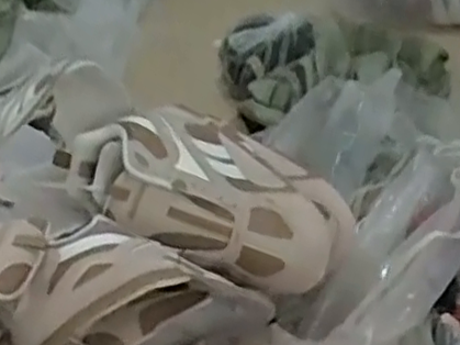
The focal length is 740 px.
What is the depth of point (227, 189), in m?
0.733
